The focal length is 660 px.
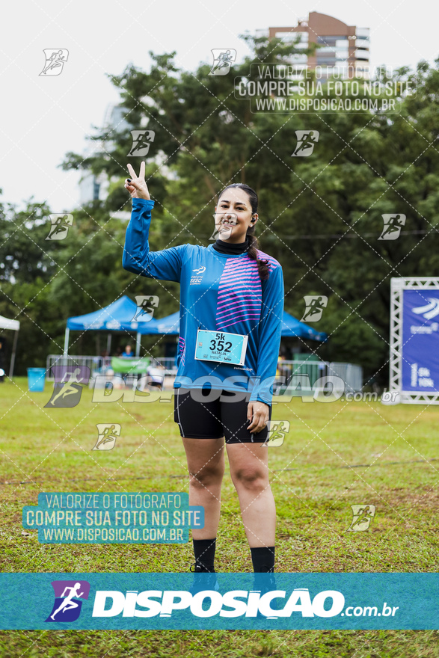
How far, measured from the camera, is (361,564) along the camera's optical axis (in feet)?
11.6

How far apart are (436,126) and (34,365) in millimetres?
19611

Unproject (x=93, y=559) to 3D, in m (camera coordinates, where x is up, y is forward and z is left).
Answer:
(-1.24, 3.53, 0.68)

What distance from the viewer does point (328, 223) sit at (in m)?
25.5

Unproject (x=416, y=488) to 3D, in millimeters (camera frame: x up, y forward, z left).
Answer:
(-1400, 5746, -1732)

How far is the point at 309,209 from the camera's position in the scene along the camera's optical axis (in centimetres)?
2500

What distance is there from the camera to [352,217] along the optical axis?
74.1 ft

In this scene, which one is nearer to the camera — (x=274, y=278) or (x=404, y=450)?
(x=274, y=278)

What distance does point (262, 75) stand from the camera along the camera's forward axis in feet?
63.9

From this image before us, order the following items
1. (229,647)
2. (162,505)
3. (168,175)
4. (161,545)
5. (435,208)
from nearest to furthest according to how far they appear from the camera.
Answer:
(229,647)
(161,545)
(162,505)
(435,208)
(168,175)

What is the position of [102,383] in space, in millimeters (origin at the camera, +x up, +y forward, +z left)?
(-1672, 19922, 3570)

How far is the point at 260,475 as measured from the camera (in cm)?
278

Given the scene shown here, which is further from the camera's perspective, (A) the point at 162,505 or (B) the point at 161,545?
(A) the point at 162,505

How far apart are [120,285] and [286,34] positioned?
40.1 feet

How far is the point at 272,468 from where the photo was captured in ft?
21.9

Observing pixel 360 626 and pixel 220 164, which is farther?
pixel 220 164

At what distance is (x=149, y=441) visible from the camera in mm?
8516

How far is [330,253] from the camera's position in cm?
2505

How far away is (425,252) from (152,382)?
37.1ft

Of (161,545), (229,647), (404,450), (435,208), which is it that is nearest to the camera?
(229,647)

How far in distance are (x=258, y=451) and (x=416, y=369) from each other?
44.2ft

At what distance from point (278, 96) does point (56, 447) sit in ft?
52.9

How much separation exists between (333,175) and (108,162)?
7387mm
